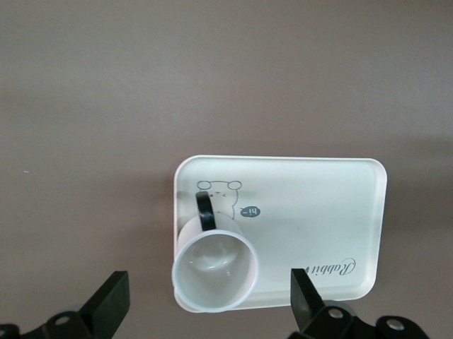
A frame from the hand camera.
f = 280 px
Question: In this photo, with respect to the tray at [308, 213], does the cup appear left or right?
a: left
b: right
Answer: a

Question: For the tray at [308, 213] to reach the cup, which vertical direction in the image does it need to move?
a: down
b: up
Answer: a

